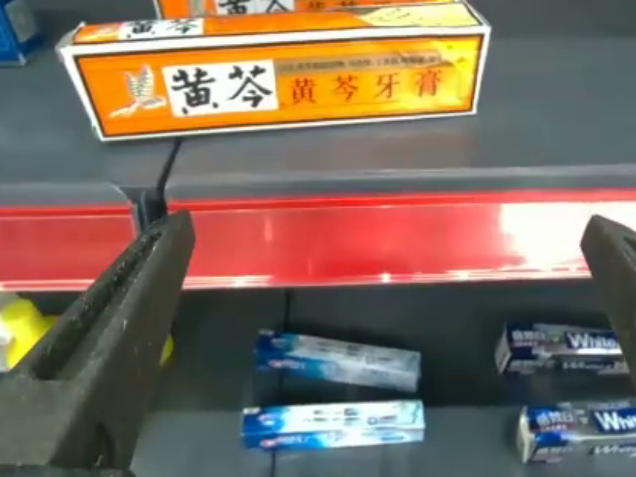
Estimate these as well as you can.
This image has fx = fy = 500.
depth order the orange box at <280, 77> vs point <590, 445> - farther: point <590, 445>
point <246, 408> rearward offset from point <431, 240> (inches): 13.6
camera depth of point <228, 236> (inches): 9.4
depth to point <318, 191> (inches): 9.2
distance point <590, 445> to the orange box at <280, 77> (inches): 19.0
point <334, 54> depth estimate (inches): 9.7
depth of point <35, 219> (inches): 10.0
